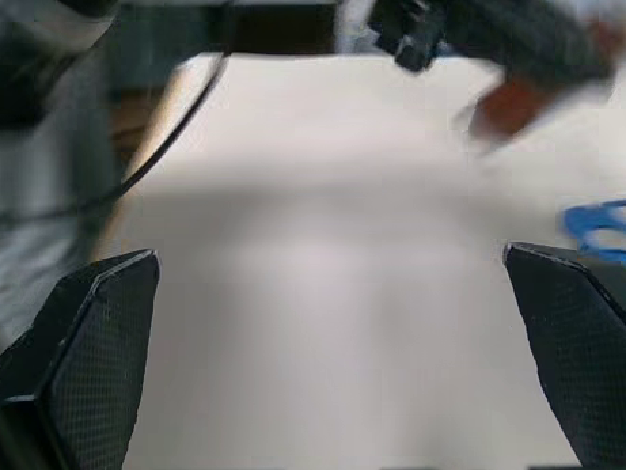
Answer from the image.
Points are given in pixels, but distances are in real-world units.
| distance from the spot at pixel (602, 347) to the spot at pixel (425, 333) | 20.5 cm |
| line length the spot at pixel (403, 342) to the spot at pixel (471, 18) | 15.2 cm |
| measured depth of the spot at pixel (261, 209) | 36.8 cm |
